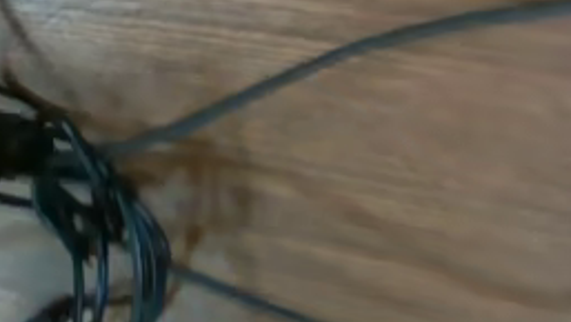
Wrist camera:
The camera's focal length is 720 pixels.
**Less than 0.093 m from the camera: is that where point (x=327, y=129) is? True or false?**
False.

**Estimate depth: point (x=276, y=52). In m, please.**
0.225 m.

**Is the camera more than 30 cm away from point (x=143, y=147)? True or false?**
False.

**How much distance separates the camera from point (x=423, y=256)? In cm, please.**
23.4 cm.

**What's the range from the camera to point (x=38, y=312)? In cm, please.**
26.8 cm.

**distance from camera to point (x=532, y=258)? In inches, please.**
9.0 in.

